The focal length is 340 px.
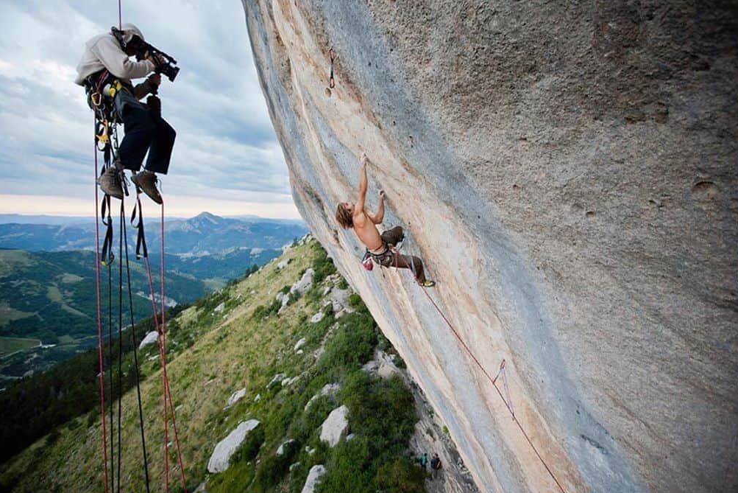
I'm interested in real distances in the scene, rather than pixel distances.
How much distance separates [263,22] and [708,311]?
7.13 meters

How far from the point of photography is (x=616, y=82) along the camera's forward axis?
6.59ft

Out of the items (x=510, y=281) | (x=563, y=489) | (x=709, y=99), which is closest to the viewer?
(x=709, y=99)

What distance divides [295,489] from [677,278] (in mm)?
14944

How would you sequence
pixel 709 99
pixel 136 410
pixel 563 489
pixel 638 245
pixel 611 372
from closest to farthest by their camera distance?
pixel 709 99 → pixel 638 245 → pixel 611 372 → pixel 563 489 → pixel 136 410

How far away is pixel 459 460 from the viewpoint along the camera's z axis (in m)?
11.7

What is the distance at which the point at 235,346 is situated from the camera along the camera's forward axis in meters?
28.2

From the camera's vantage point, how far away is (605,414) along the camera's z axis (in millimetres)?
3240

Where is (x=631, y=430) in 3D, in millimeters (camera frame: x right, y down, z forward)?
(2416, 1686, 3093)

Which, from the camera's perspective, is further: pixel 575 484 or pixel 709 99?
pixel 575 484

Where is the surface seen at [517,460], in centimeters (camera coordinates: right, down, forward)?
(220, 316, 500)

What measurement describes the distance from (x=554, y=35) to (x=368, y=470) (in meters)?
13.8

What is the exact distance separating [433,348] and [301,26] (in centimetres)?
552

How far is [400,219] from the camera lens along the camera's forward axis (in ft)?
17.3

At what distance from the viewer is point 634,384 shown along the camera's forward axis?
2.89m

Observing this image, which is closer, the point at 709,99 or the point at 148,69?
the point at 709,99

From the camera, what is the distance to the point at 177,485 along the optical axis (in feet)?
56.4

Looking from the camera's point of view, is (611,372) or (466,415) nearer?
(611,372)

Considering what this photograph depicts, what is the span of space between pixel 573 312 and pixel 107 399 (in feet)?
154

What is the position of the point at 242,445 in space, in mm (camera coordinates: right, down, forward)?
(-6154, 9675, 16663)

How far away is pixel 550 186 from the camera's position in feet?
8.69

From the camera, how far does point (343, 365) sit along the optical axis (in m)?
17.5

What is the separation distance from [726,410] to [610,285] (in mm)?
1101
